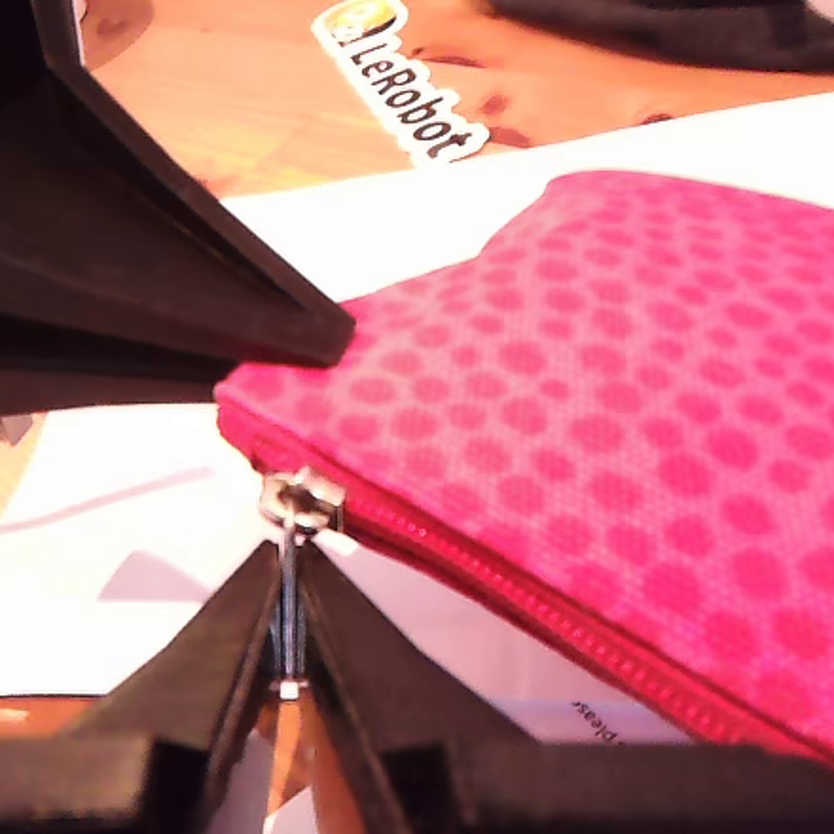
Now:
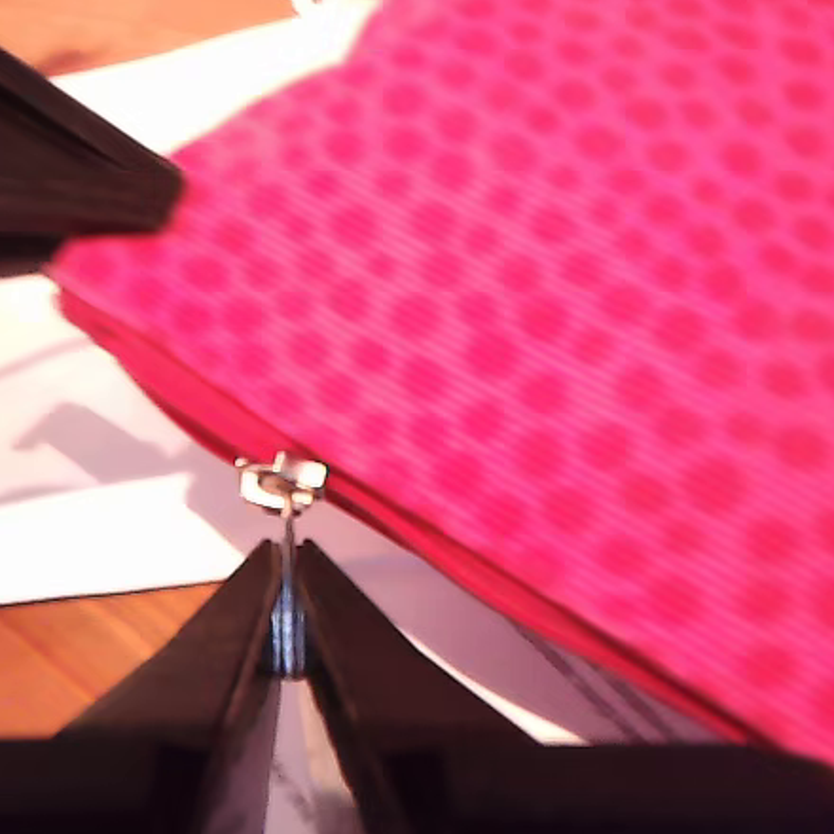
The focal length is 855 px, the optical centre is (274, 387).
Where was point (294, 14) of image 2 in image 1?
[411, 166]
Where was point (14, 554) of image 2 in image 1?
[110, 645]
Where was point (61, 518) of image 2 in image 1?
[158, 615]
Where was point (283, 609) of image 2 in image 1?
moved
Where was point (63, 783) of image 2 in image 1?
on the gripper
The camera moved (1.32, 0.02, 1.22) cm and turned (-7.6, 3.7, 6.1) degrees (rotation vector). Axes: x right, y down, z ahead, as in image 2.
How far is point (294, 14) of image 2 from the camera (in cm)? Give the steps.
Match in image 1: (411, 166)
Lens distortion: small
With the camera's turn undone = (411, 166) rotated by (7.6, -3.7, -6.1) degrees = (329, 31)
Disparity in x = 329 - 294 = 35 px
Pixels from centre = 329 - 274 = 55 px
Depth = (focal length * move right - pixels from centre * move ahead) / disparity = (855 * 1.32 - 55 * 1.22) / 35 = (1128.6 - 67.1) / 35 = 1061.5 / 35 = 30.3 cm
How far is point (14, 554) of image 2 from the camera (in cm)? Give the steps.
Match in image 1: (110, 645)
Lens distortion: small
With the camera's turn undone = (110, 645) rotated by (7.6, -3.7, -6.1) degrees = (80, 546)
Disparity in x = 80 - 14 = 66 px
Pixels from centre = 80 - 274 = -194 px
Depth = (focal length * move right - pixels from centre * move ahead) / disparity = (855 * 1.32 - (-194) * 1.22) / 66 = (1128.6 - (-236.68)) / 66 = 1365.28 / 66 = 20.7 cm
